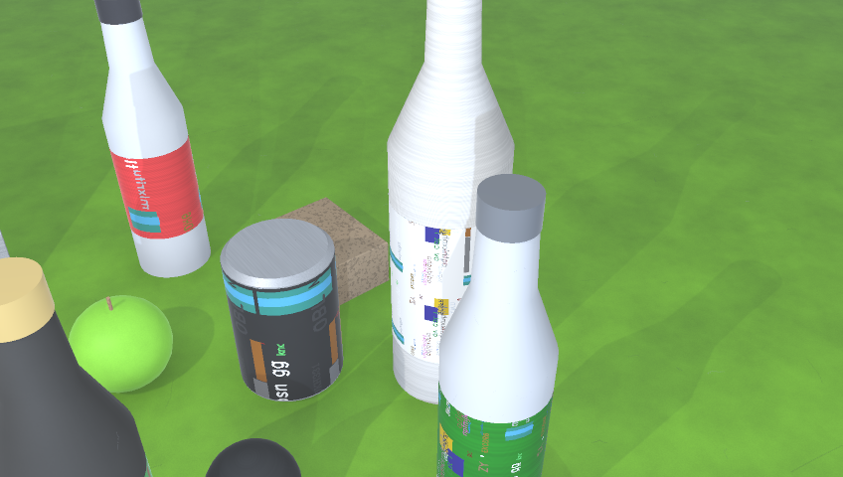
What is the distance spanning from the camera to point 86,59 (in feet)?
3.382

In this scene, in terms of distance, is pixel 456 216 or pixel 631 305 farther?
pixel 631 305

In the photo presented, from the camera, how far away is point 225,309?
63.0 cm

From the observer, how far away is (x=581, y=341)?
1.970 feet

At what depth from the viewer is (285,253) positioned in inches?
19.96

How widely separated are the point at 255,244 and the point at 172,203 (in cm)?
14.5

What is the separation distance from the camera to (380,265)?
2.108 ft

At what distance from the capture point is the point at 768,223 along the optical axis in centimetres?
72.9

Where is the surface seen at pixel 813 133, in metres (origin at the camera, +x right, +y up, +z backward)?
(0.433, 0.116, -0.869)

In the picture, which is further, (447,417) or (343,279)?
(343,279)

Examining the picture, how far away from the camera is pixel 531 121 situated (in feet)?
2.923

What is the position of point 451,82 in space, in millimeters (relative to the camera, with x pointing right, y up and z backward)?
(16, 85, -428)

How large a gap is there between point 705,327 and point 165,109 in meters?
0.445

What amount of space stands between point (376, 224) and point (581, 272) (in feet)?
0.628

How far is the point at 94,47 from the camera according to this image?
41.86 inches

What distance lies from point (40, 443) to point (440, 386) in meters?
0.186

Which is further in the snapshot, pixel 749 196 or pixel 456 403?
pixel 749 196

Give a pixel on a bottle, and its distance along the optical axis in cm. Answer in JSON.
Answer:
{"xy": [150, 149], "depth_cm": 59.2}
